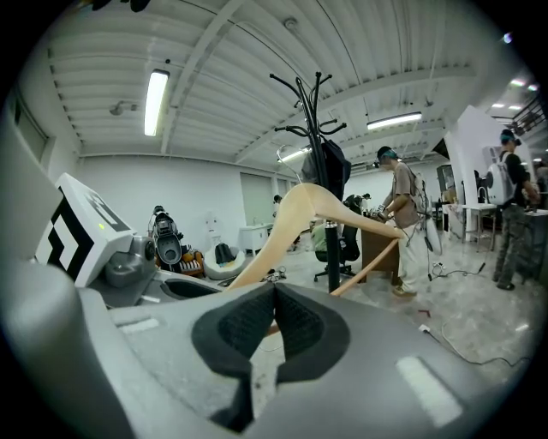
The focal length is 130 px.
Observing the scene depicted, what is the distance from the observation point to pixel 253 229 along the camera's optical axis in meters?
3.471

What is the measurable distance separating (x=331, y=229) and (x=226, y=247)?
2700mm

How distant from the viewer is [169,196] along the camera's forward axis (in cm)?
243.8

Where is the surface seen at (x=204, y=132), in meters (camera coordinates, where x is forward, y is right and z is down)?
(2.210, -1.478, -1.808)

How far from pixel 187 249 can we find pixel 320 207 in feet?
10.530

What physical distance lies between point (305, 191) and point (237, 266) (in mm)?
2582

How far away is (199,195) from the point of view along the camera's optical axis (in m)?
2.909

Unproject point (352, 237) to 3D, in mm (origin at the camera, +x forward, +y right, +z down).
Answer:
(1544, 1009, 234)

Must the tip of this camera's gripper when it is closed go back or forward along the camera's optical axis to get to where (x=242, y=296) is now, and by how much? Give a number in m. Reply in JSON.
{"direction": "back", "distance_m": 0.026}

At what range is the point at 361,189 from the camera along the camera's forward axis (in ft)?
14.550

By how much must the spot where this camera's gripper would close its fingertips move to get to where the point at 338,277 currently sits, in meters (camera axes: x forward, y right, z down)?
(0.397, 0.283, 0.200)

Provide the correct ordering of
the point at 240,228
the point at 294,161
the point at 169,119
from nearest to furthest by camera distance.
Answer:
the point at 169,119 → the point at 240,228 → the point at 294,161

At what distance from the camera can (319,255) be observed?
1748 mm

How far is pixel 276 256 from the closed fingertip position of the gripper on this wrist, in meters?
0.036

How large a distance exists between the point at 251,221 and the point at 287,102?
319.8cm

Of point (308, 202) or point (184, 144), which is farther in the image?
point (184, 144)

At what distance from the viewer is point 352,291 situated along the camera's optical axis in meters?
1.392

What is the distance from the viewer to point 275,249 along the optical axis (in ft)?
0.460

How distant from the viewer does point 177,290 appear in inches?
4.13

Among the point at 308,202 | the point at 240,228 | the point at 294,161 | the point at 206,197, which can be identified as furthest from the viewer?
the point at 294,161

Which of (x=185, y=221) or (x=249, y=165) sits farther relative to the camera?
(x=249, y=165)

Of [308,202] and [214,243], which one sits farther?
[214,243]

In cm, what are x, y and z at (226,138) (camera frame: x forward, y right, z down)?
(262.4, -112.9, -187.3)

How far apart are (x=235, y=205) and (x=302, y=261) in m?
2.349

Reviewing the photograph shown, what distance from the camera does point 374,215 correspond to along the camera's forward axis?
124.4 cm

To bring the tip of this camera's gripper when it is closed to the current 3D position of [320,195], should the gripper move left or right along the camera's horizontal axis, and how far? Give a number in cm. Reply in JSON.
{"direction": "right", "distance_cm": 7.3}

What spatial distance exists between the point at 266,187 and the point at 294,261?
2.901m
